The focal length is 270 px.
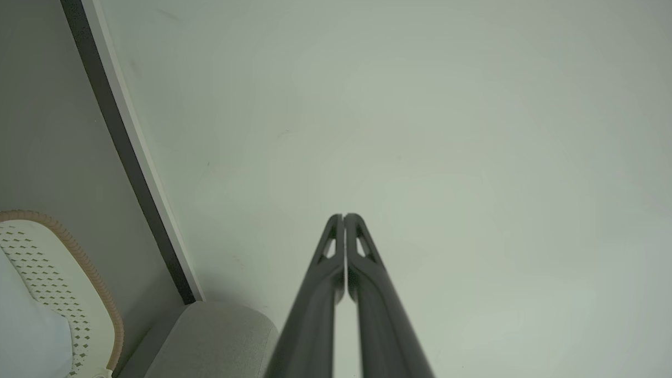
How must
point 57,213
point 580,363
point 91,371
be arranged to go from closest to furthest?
point 91,371
point 57,213
point 580,363

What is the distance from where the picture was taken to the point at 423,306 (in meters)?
0.800

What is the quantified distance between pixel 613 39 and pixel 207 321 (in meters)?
1.017

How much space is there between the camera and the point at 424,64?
49.2cm

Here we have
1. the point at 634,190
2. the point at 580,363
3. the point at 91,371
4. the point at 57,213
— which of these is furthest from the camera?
the point at 580,363

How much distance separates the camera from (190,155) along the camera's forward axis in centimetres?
59.6

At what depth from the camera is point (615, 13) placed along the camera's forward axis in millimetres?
433

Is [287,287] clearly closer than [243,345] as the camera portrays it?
No

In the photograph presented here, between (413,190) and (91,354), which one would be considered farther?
(413,190)

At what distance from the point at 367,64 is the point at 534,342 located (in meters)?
1.028

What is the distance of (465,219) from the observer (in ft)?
2.121

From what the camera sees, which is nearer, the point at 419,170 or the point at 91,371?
the point at 91,371

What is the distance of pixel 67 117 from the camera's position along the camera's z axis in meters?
0.481

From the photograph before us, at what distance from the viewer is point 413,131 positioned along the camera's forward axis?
0.550 metres

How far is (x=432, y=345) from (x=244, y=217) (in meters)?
0.761

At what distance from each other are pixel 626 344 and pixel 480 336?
1.768ft

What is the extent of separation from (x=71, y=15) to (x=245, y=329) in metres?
0.722

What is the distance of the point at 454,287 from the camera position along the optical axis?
755 mm

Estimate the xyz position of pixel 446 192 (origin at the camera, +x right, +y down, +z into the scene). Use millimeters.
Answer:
(255, 9, 616)

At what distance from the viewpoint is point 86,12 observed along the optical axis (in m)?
0.459

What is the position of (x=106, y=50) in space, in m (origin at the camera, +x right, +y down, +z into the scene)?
(-0.423, -0.257, 0.488)

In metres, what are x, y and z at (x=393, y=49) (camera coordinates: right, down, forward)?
(0.103, -0.247, 0.482)

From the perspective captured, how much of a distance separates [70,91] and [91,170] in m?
0.152
